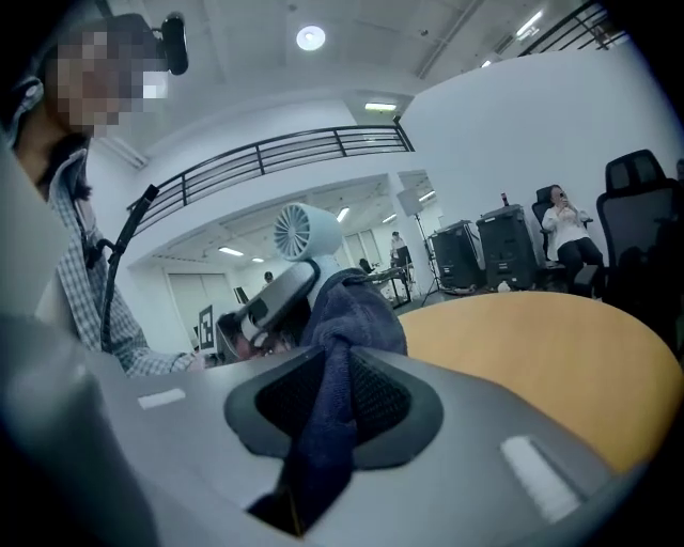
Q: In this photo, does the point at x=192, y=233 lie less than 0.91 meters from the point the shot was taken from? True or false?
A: false
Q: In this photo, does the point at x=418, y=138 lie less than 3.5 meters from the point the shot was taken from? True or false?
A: true
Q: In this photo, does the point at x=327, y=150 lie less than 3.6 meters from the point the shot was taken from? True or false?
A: true
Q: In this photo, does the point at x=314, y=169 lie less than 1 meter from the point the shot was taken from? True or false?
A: false
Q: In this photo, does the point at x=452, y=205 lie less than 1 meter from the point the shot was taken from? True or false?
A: false
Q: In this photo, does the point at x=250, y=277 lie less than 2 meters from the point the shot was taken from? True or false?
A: false
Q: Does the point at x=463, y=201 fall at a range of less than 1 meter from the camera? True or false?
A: false
